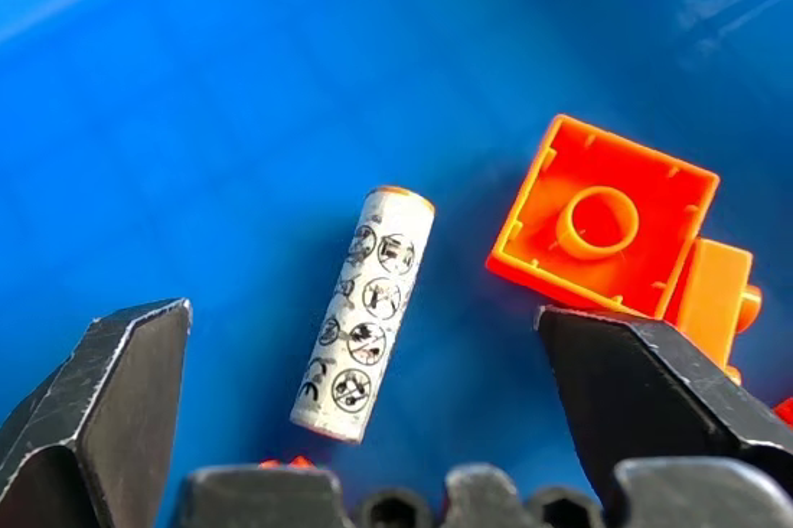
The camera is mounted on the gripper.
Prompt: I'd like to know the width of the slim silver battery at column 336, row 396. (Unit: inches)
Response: Close to 0.6 in.

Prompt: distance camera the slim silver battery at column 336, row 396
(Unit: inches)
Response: 4.1 in.

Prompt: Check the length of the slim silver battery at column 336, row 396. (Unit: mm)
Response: Around 49 mm, longest side.

